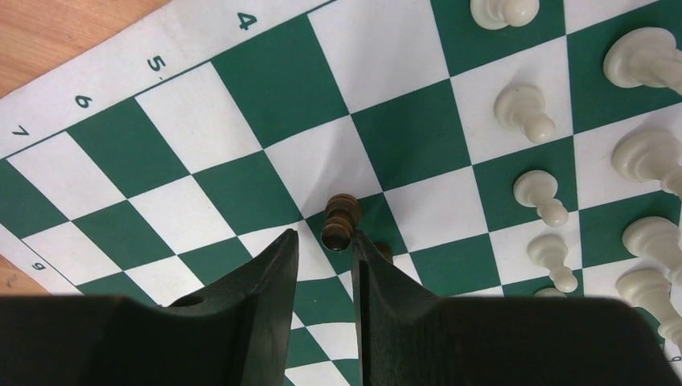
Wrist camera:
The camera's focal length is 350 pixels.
Operator: Please tell me the depth of the green-and-white checked board as seen from the camera. Tell me briefly.
Robot: Roughly 5.5 inches from the viewpoint.
Operator: Please tell me the depth of the small dark brown pawn at pixel (344, 209) as seen from the camera. Tell me briefly.
Robot: Roughly 5.7 inches from the viewpoint.
Operator: how long is the small dark brown pawn at pixel (344, 209)
Tell me briefly.
Robot: Looks like 0.9 inches.
Operator: Before I do anything, I need to know how wide the small dark brown pawn at pixel (344, 209) is. Tell me briefly.
Robot: About 0.5 inches, judging by the image.
